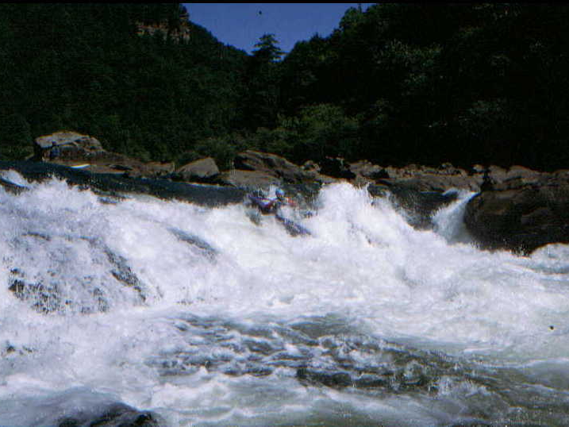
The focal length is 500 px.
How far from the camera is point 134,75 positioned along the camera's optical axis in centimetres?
3060

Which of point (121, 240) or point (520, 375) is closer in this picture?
point (520, 375)

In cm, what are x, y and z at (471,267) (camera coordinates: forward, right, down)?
(772, 291, 85)

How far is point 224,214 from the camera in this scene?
822 centimetres

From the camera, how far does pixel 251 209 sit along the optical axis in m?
8.78

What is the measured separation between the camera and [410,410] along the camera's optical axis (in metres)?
3.07

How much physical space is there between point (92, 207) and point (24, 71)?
12315 millimetres

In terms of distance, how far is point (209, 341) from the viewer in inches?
167

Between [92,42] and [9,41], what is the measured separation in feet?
35.9

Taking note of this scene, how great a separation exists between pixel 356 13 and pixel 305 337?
109 ft

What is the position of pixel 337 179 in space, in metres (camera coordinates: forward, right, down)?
(17.00, 1.81, -1.15)

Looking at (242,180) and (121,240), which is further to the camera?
(242,180)

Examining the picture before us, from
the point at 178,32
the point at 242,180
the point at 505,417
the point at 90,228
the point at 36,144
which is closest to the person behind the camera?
the point at 505,417

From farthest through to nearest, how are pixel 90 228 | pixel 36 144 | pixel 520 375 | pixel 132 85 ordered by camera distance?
pixel 132 85 > pixel 36 144 > pixel 90 228 > pixel 520 375

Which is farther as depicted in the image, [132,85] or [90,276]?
[132,85]

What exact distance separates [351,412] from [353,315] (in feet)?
7.15

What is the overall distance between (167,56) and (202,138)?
8.92 meters

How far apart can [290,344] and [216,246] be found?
2.93 meters

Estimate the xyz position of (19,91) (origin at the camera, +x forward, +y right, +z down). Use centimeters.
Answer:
(1506, -795, -365)

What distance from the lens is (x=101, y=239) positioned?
5528 millimetres

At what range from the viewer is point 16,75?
599 inches

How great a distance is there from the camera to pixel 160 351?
3922 mm

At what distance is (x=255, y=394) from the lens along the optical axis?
332 centimetres
